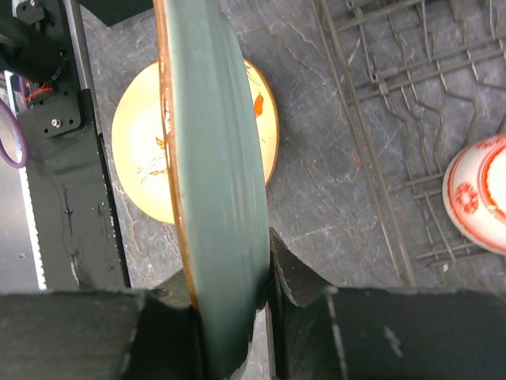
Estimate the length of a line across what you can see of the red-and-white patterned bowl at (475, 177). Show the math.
Actual size ≈ 8.8 cm
Opposite edges: (474, 144), (474, 241)
Size in pixels = 241 − 144 = 97 px
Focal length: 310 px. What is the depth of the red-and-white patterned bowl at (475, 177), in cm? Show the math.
Depth = focal length × actual size ÷ size in pixels = 310 × 8.8 ÷ 97 = 28.1 cm
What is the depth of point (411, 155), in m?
0.318
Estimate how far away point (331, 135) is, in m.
0.337
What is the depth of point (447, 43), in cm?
31.6
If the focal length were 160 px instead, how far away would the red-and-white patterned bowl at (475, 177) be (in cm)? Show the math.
Depth = focal length × actual size ÷ size in pixels = 160 × 8.8 ÷ 97 = 14.5 cm
